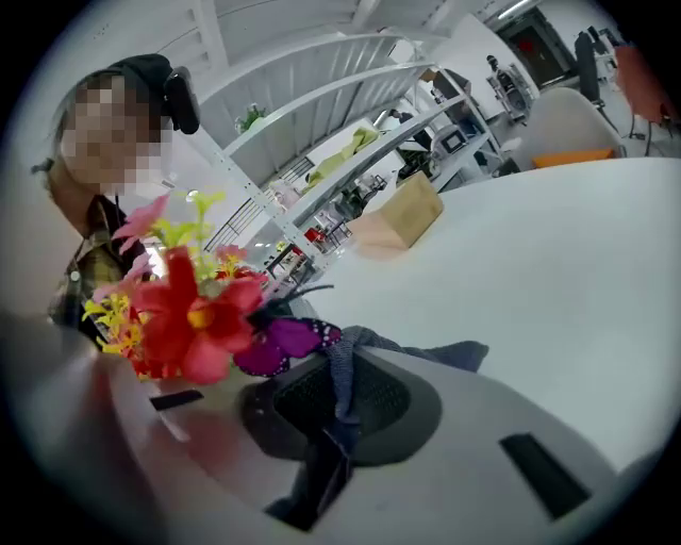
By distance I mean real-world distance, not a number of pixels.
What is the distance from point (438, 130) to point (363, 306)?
177.8cm

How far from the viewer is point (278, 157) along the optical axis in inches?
36.57

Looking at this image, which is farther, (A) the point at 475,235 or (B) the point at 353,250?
(B) the point at 353,250

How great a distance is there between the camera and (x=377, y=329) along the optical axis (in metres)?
0.179

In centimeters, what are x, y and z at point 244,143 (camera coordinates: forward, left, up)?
(53.8, 45.3, 55.6)

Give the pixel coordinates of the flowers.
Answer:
(180, 310)

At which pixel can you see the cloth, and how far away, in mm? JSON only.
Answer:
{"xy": [344, 366], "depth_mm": 91}

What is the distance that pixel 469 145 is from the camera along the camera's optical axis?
97.5 cm

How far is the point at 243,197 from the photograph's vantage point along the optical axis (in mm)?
5816

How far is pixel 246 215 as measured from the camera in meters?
6.126

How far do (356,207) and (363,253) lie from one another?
87.0cm

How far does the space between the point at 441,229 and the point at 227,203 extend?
25.569 feet

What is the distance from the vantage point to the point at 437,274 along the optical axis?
0.172 metres

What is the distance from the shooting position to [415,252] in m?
0.237

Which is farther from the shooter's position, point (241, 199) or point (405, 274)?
point (241, 199)

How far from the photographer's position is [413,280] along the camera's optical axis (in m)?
0.197

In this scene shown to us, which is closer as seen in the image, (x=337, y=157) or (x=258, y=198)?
(x=258, y=198)

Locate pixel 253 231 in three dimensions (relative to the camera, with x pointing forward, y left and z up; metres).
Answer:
(6.350, 4.005, 1.574)

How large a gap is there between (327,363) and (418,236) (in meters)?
0.243
